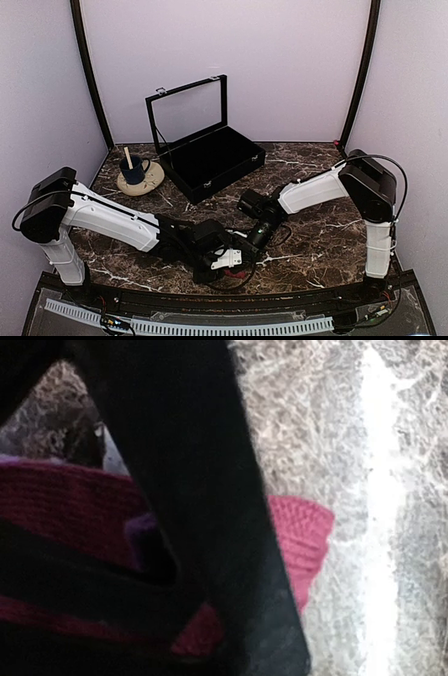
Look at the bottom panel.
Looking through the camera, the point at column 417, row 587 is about 0.095 m away.
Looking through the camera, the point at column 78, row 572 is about 0.073 m away.
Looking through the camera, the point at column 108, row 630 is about 0.089 m away.
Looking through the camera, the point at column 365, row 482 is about 0.099 m away.
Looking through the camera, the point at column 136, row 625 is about 0.081 m away.
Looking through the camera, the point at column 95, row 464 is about 0.105 m away.
